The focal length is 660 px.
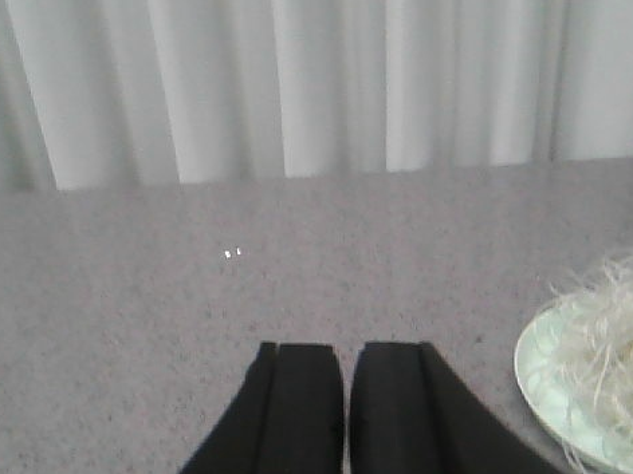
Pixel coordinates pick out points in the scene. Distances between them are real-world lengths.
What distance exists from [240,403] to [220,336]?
1.509ft

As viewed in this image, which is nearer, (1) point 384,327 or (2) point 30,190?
(1) point 384,327

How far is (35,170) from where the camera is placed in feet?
2.827

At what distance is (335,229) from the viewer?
0.687 meters

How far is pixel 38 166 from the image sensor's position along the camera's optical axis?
857mm

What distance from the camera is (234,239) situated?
689 millimetres

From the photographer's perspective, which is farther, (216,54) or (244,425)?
(216,54)

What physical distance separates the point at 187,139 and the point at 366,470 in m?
0.755

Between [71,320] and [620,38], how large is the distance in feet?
2.102

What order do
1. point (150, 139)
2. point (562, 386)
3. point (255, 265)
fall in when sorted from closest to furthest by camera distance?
1. point (562, 386)
2. point (255, 265)
3. point (150, 139)

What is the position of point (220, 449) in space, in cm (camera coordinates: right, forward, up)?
(-1.2, 8.3, -2.6)

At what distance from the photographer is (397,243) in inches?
25.72

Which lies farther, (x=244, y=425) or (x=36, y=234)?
(x=36, y=234)

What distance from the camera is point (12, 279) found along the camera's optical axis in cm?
65.8

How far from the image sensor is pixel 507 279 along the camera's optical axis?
57.9 cm

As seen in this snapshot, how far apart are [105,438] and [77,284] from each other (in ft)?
0.705

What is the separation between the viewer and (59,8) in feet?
2.424

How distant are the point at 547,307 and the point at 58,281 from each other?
0.451 metres

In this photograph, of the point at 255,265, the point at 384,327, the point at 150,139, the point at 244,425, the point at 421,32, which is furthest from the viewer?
the point at 150,139

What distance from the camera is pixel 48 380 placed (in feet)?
1.704

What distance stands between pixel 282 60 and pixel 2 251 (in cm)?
36.3

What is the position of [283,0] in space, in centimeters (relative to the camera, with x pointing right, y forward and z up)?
(-3.5, 71.6, 25.6)

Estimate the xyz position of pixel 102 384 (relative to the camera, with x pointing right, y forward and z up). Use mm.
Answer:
(-162, 510, -112)
